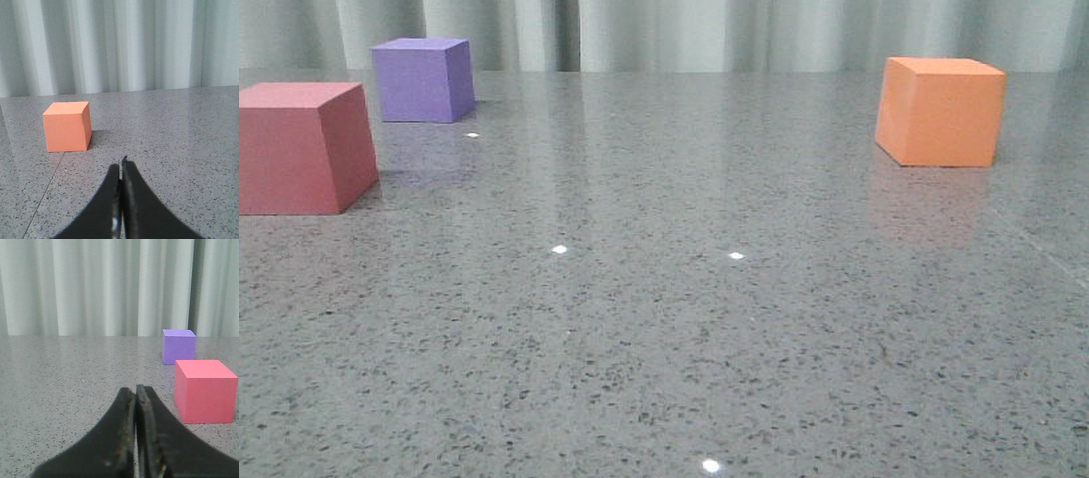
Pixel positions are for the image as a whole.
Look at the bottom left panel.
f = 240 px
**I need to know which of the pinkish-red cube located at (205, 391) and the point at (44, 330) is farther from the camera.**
the point at (44, 330)

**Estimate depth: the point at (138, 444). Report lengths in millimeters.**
110 mm

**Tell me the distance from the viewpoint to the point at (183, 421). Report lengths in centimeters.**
29.8 cm

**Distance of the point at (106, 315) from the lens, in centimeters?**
70.1 cm

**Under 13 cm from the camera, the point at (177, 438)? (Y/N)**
Y

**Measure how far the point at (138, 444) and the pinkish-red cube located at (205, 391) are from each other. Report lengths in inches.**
7.7 in

